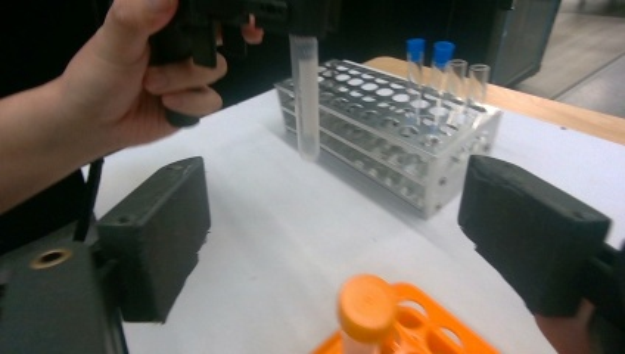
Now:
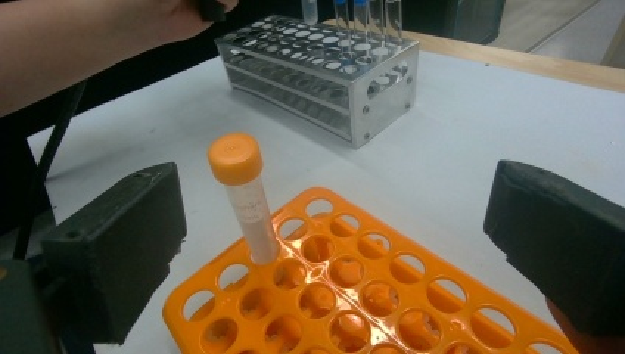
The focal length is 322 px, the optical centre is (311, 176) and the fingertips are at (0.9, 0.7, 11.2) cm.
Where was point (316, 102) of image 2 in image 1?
[384, 165]
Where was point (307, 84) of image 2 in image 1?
[374, 143]
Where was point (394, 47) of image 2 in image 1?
[474, 115]
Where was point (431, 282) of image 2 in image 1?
out of view
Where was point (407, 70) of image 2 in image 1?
[485, 137]
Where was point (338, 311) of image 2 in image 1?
out of view
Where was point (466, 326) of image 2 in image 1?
out of view
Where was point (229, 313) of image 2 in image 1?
out of view
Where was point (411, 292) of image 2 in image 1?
out of view
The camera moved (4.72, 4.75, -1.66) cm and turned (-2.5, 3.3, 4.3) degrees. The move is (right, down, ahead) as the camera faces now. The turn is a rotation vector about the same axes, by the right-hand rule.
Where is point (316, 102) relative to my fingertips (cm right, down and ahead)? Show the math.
Match in image 1: (384, 165)
Lens distortion: small
With the camera's turn undone = (384, 165) rotated by (2.5, -3.3, -4.3) degrees = (363, 146)
Shift in x = 363 − 316 = 47 px
Pixels from centre = 363 − 311 = 52 px
Depth = (focal length × move right − pixels from centre × move ahead) / shift = (322 × 4.72 − 52 × (-1.66)) / 47 = (1519.84 − (-86.32)) / 47 = 1606.16 / 47 = 34.2 cm
Right of the camera = (x − centre x) × depth / focal length = (316 − 311) × 34.2 / 322 = 0.5 cm
Down from the camera = (y − centre y) × depth / focal length = (102 − 176) × 34.2 / 322 = -7.9 cm
From the fingertips = (right, down, depth) − fingertips = (0.5, -7.9, 34.2) − (0.9, 0.7, 11.2) = (-0.4, -8.6, 23.0) cm
Between the fingers? no
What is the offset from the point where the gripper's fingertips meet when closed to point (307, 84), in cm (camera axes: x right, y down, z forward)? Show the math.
Match in image 1: (374, 143)
Lens distortion: small
With the camera's turn undone = (374, 143) rotated by (2.5, -3.3, -4.3) degrees = (352, 125)
Shift in x = 352 − 307 = 45 px
Pixels from centre = 352 − 311 = 41 px
Depth = (focal length × move right − pixels from centre × move ahead) / shift = (322 × 4.72 − 41 × (-1.66)) / 45 = (1519.84 − (-68.06)) / 45 = 1587.9 / 45 = 35.3 cm
Right of the camera = (x − centre x) × depth / focal length = (307 − 311) × 35.3 / 322 = -0.4 cm
Down from the camera = (y − centre y) × depth / focal length = (84 − 176) × 35.3 / 322 = -10.1 cm
From the fingertips = (right, down, depth) − fingertips = (-0.4, -10.1, 35.3) − (0.9, 0.7, 11.2) = (-1.3, -10.8, 24.1) cm
Between the fingers? no
